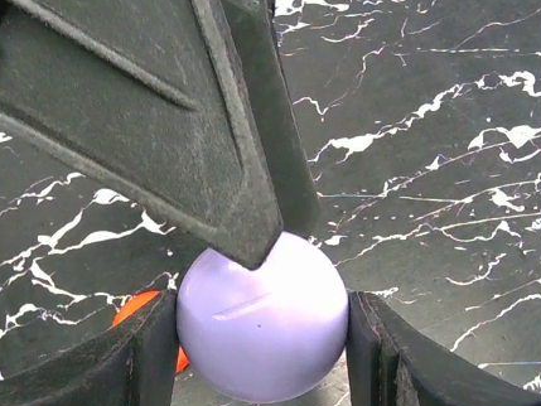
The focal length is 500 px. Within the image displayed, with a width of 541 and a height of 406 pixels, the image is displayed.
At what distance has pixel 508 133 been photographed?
1.061ft

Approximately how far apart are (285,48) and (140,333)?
0.292m

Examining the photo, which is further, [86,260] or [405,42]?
[405,42]

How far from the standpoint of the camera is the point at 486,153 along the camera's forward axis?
319mm

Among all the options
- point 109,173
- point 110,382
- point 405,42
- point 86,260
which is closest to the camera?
point 110,382

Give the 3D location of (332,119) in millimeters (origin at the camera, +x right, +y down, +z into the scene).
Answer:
(42, -55, 336)

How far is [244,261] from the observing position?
11.7 centimetres

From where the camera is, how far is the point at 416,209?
12.14 inches

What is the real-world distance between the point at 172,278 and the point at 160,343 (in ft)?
0.615

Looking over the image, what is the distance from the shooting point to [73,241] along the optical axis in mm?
317

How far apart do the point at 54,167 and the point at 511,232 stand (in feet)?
0.977

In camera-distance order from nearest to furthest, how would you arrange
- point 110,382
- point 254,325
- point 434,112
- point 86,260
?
point 110,382 < point 254,325 < point 86,260 < point 434,112

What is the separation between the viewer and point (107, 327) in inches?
11.63

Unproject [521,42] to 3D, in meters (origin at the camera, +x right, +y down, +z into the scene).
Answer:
(0.177, -0.113, 0.349)

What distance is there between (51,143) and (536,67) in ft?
1.110

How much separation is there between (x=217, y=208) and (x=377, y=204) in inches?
8.43

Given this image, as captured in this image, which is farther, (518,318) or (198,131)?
(518,318)

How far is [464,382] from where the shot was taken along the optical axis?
74 mm

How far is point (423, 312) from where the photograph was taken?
0.933 ft

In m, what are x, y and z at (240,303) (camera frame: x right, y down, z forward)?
(-0.008, 0.027, 0.130)

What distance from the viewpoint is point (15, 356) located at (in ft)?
0.961

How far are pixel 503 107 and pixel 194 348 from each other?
28.5 centimetres
